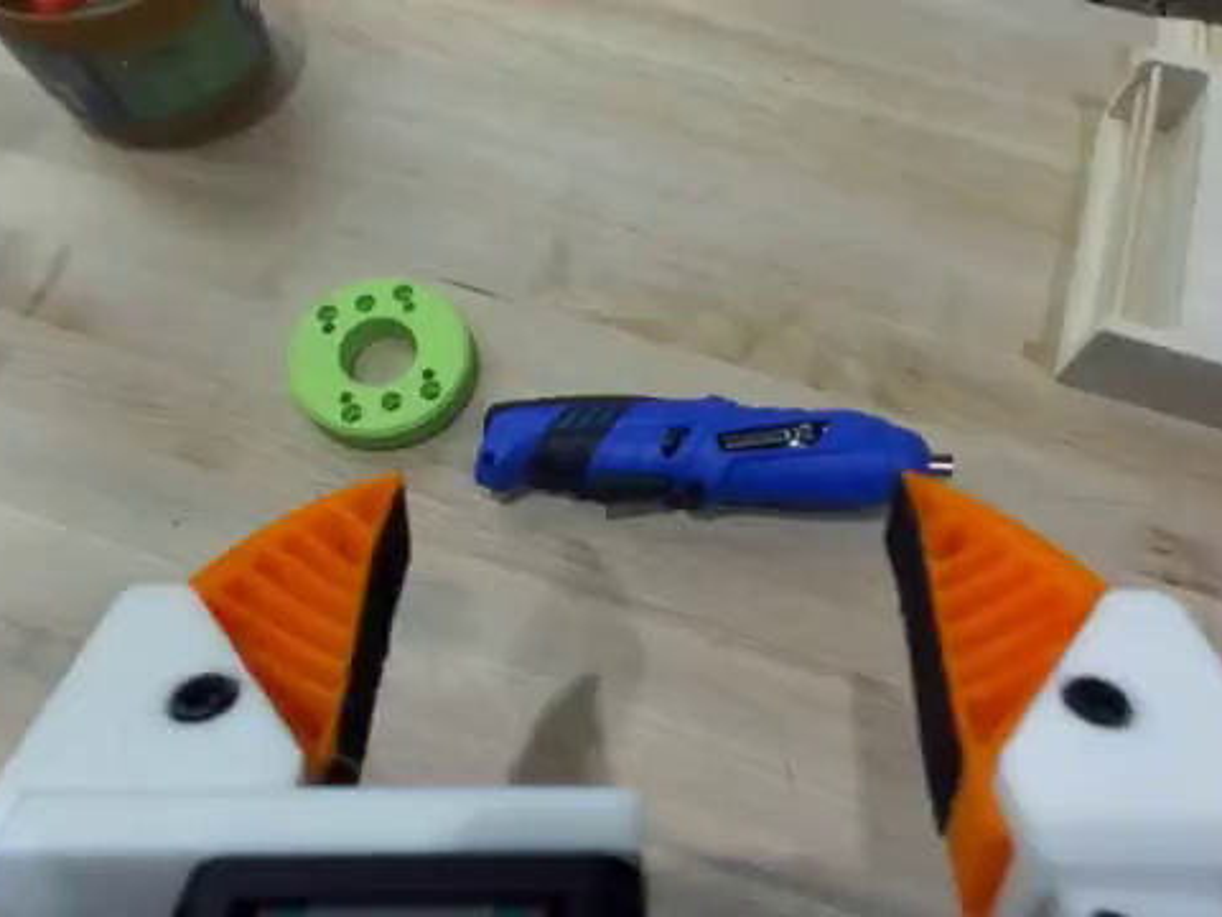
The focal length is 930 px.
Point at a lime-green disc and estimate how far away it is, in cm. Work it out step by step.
Position in the image: (388, 416)
Edges: (321, 424), (445, 300)
Span in the image = √((445 - 321)² + (424 - 300)²) = 175 px
Physical span ≈ 8.6 cm
Distance from the camera = focal length × physical span / span in the image = 930 × 8.6 / 175 = 45.7 cm
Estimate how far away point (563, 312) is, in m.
0.487
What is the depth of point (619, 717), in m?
0.407
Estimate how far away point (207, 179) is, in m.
0.518
